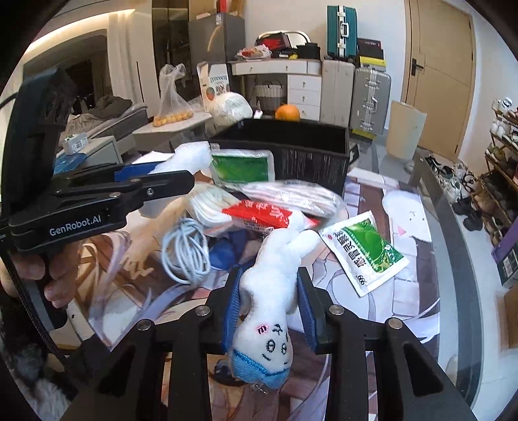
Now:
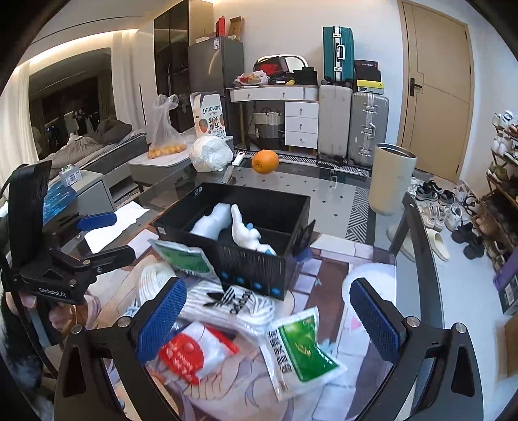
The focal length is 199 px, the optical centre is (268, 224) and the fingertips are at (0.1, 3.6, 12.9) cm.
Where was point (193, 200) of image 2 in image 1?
[237, 130]
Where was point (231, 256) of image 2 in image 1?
[297, 160]
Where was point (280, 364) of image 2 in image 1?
[353, 259]
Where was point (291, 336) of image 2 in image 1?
[357, 233]
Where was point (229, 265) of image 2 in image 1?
[291, 172]
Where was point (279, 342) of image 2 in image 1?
[347, 238]
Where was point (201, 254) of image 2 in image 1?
[268, 157]
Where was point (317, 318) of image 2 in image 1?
[373, 220]
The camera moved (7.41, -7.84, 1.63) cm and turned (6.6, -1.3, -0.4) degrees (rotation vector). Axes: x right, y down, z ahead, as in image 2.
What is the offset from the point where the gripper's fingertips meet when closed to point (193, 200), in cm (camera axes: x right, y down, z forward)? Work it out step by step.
Match in image 1: (237, 130)
Lens distortion: small
Corrected for the turn = (237, 130) rotated by (-6.6, 1.3, 0.4) degrees = (243, 157)
Shift in x = 243 - 193 = 50 px
Pixels from centre = 243 - 268 = -25 px
Depth = (focal length * move right - pixels from centre * move ahead) / shift = (199 * 7.41 - (-25) * 1.63) / 50 = (1474.59 - (-40.75)) / 50 = 1515.34 / 50 = 30.3 cm
Right of the camera ~ -12.1 cm
Down from the camera ~ -3.8 cm
Offset = (right, down, depth) - fingertips = (-12.1, -3.8, 30.3) - (0.1, 3.6, 12.9) = (-12.2, -7.4, 17.4) cm
Would the fingertips close on that exact spot? no
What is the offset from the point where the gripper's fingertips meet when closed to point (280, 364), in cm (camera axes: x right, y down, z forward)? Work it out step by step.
Match in image 1: (353, 259)
Lens distortion: large, but it mostly cancels out here
Corrected for the turn = (353, 259) rotated by (-6.6, 1.3, 0.4) degrees = (361, 284)
Shift in x = 361 - 280 = 81 px
Pixels from centre = 361 - 268 = 93 px
Depth = (focal length * move right - pixels from centre * move ahead) / shift = (199 * 7.41 - 93 * 1.63) / 81 = (1474.59 - 151.59) / 81 = 1323 / 81 = 16.3 cm
Right of the camera ~ 1.2 cm
Down from the camera ~ 14.0 cm
Offset = (right, down, depth) - fingertips = (1.2, 14.0, 16.3) - (0.1, 3.6, 12.9) = (1.1, 10.4, 3.4) cm
Would the fingertips close on that exact spot? no
